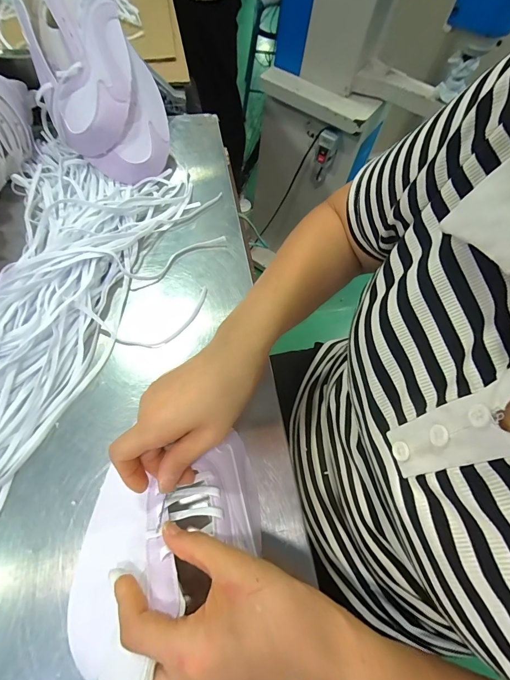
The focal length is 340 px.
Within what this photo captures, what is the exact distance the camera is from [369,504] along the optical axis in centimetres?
28.5

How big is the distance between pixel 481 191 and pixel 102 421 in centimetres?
35.8

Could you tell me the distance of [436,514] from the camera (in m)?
0.189

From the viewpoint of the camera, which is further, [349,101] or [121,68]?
[349,101]

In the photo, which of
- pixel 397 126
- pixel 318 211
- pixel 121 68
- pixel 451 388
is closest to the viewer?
pixel 451 388

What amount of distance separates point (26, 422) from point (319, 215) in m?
0.356

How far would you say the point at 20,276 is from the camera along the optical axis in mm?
356

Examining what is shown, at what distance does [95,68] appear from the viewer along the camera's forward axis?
1.274ft

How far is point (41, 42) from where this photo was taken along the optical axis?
0.400m

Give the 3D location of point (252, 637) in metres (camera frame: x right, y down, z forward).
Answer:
(-0.002, 0.168, 0.198)

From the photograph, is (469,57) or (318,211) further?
(469,57)

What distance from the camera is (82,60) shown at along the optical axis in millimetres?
383

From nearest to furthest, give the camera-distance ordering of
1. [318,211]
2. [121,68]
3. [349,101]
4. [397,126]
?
[318,211] < [121,68] < [349,101] < [397,126]

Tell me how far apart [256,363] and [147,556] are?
0.160m

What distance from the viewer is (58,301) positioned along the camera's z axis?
0.347 m

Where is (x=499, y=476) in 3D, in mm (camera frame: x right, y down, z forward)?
(114, 63, 166)

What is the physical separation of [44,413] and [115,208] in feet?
0.828

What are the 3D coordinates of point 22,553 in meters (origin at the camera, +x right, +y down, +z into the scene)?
(-0.205, 0.186, 0.291)

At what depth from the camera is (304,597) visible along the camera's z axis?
0.221 m

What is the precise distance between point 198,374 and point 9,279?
0.272m

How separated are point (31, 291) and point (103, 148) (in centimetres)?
21.7

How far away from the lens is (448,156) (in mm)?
209

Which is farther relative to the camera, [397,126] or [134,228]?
[397,126]
